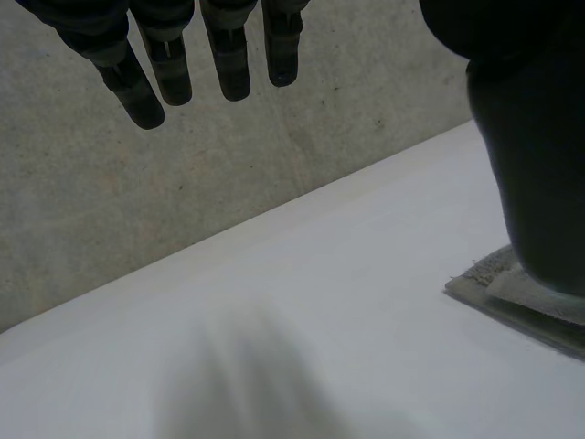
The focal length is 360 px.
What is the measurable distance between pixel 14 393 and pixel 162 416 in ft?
0.716

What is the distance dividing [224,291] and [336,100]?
461mm

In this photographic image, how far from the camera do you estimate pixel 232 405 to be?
239 mm

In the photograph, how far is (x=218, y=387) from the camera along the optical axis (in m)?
0.261

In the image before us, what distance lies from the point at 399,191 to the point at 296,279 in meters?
0.234

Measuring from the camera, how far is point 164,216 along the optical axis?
60.8 cm

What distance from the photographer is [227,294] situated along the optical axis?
0.399m

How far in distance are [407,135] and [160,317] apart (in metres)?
0.621

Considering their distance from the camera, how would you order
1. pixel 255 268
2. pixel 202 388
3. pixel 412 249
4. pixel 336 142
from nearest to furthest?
pixel 202 388 < pixel 412 249 < pixel 255 268 < pixel 336 142

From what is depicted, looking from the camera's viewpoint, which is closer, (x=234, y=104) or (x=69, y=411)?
(x=69, y=411)

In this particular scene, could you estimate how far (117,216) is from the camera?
1.903 ft

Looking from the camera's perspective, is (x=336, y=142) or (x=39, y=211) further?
(x=336, y=142)

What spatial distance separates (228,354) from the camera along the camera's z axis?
0.294 m

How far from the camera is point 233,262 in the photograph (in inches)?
18.98

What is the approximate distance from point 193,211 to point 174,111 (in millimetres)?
170

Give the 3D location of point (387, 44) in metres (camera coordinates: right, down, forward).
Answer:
(0.190, -0.362, 0.724)

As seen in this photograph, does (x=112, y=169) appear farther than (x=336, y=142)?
No

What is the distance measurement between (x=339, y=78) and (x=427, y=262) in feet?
1.623

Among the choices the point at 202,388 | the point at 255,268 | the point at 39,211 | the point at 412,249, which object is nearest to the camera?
the point at 202,388

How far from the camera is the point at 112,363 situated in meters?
0.347

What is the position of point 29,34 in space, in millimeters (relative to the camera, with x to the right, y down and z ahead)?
(-371, -265, 501)

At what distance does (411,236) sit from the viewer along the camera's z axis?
0.371m

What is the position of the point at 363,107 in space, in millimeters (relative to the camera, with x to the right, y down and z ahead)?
(142, -233, 725)
